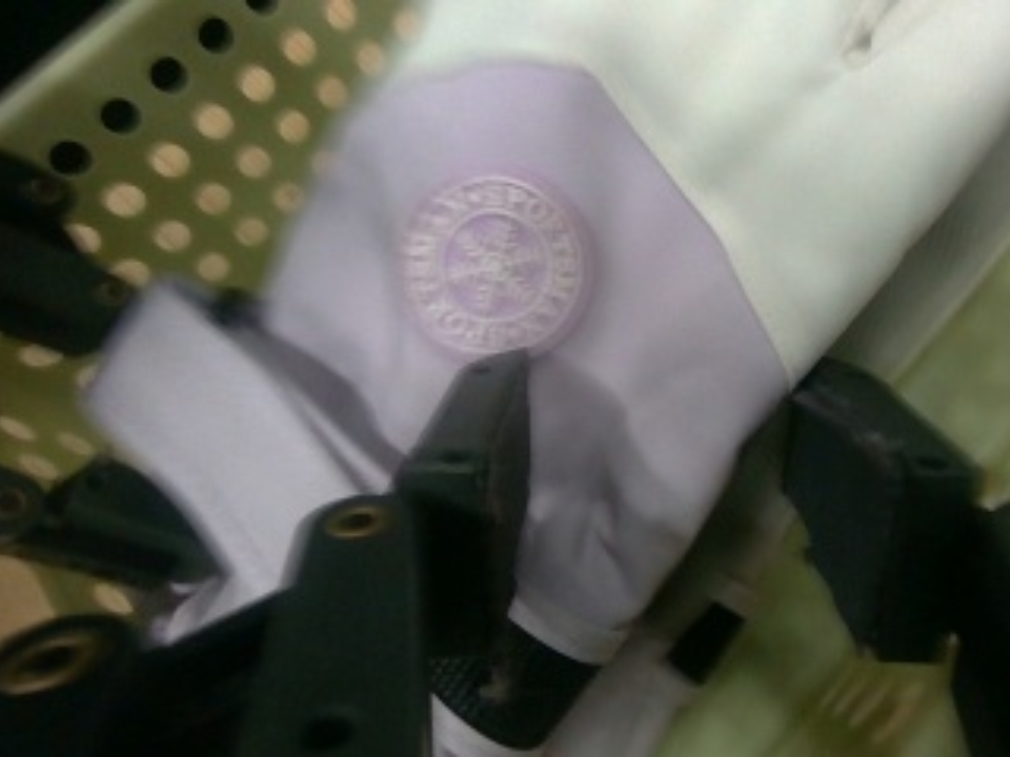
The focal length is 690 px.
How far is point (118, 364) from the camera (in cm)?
10.1
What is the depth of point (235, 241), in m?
0.200
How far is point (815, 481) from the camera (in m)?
0.086
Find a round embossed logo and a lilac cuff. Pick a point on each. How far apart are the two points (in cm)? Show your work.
Round embossed logo: at (497, 266), depth ≈ 9.8 cm
Lilac cuff: at (557, 285), depth ≈ 9.8 cm
Difference across the image ≈ 0.9 cm
Depth difference = 9.8 − 9.8 = 0.0 cm
Distance = √(difference across the image² + depth difference²) = √(0.9² + 0.0²) = 0.9 cm
